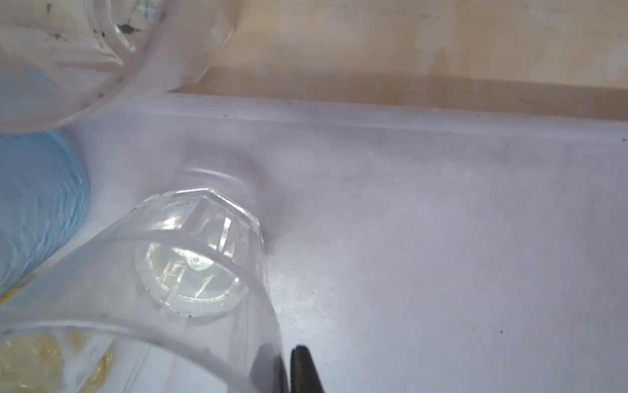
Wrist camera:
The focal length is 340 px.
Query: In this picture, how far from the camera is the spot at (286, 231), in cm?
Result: ~16.4 centimetres
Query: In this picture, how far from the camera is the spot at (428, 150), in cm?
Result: ~15.6 centimetres
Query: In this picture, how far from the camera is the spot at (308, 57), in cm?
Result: ~14.6 centimetres
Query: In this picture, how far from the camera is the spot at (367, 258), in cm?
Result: ~17.0 centimetres
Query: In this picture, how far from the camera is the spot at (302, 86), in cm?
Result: ~14.8 centimetres
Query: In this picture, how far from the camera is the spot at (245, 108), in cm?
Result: ~14.6 centimetres
